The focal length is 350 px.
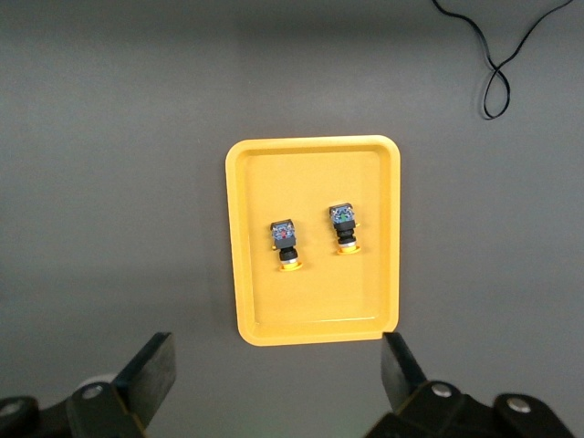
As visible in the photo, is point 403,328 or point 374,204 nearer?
point 374,204

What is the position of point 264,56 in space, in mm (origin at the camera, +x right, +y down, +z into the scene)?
(-46, -248, 531)

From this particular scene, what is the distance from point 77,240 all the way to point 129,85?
26.2cm

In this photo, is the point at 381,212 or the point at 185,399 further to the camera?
the point at 185,399

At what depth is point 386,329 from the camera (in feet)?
1.921

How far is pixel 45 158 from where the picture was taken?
546 millimetres

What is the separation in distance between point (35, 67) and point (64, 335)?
16.96 inches

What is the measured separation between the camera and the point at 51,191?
1.821 feet

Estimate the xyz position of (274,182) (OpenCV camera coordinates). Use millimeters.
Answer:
(-32, -59, 560)

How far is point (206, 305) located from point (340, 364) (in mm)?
258

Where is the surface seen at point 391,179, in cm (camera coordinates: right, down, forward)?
(15.0, -6.3, 54.5)

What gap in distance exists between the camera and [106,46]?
0.521 metres

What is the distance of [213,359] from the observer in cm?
61.5

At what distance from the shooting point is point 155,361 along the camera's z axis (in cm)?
13.1

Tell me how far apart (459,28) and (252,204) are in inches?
16.41

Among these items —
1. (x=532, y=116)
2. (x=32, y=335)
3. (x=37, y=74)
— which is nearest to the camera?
(x=37, y=74)

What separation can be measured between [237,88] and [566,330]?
2.314 ft

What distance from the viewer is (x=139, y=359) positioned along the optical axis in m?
0.126

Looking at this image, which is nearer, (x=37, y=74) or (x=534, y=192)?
(x=37, y=74)

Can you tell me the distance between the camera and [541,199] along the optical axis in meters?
0.584

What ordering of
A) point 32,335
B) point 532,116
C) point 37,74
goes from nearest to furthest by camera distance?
point 37,74 < point 532,116 < point 32,335

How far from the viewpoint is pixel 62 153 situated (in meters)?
0.546
